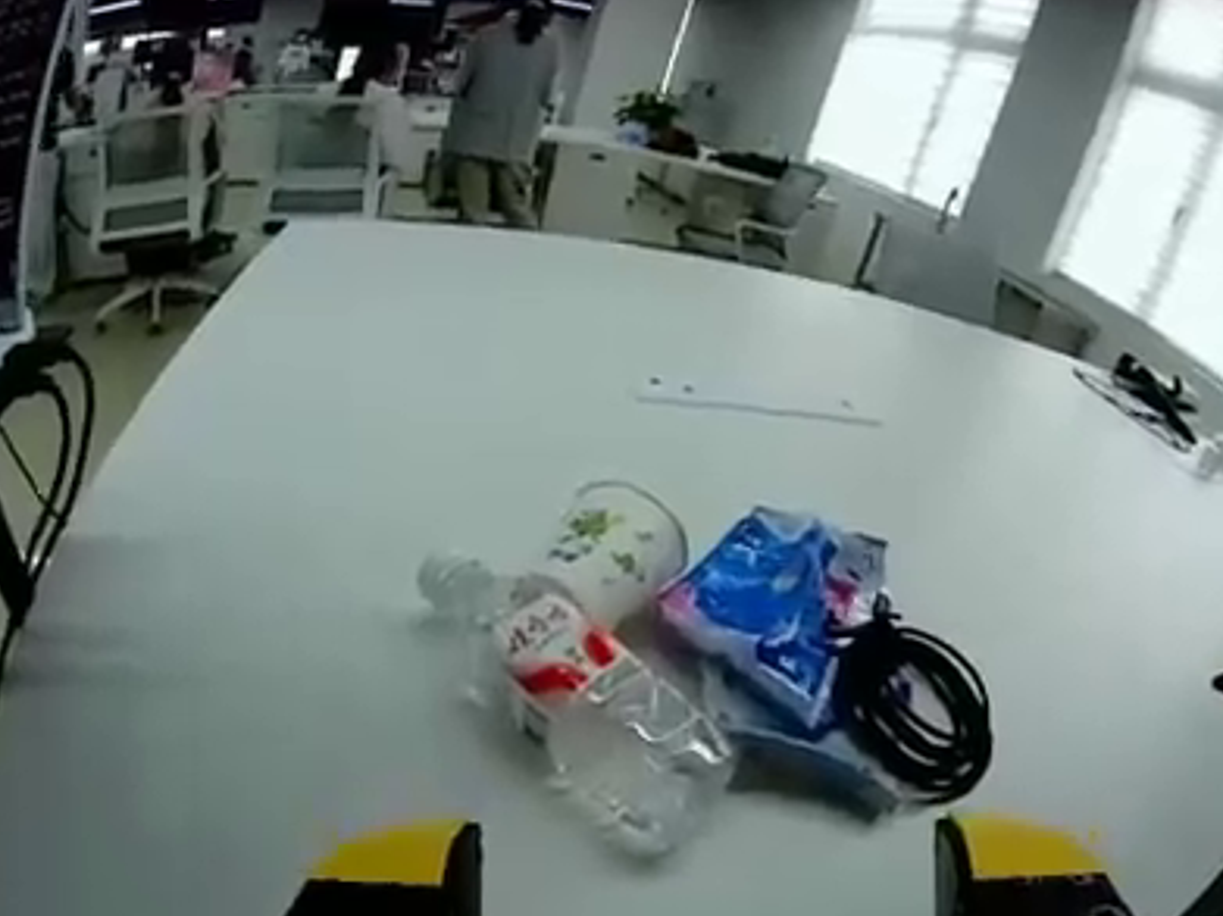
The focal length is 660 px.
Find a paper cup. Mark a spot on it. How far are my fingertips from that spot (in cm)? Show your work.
Where the fingertips would meet: pixel (695, 793), depth ≈ 12.4 cm
Paper cup: pixel (620, 545), depth ≈ 32.9 cm
Ahead = object depth - fingertip depth = 32.9 - 12.4 = 20.5 cm
Right of the fingertips ≈ -4.1 cm
Down from the fingertips ≈ -4.7 cm
Straight-line distance = √(ahead² + right² + down²) = √(20.5² + (-4.1)² + (-4.7)²) = 21.4 cm
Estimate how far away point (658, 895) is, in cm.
24.9
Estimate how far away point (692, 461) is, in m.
0.531
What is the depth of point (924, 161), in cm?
343.2
